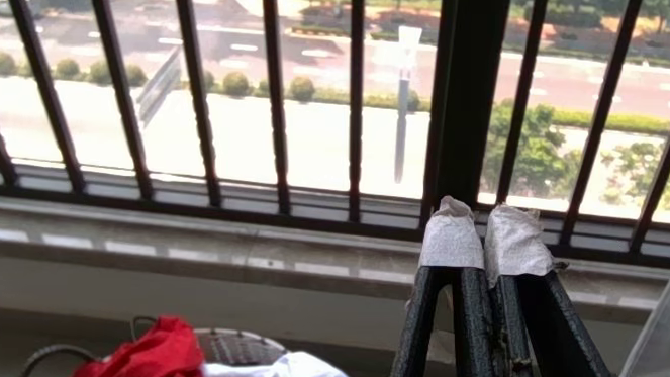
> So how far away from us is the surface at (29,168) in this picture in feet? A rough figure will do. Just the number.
5
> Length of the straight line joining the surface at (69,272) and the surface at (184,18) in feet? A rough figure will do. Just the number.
2
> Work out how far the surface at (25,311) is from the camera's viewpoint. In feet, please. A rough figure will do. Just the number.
5
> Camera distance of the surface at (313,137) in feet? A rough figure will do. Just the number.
4
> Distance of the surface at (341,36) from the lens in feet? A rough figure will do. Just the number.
4
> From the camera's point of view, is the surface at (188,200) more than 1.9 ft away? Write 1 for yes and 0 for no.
1
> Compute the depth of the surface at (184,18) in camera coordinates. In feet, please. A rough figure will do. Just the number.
4
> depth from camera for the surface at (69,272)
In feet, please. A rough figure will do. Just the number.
5
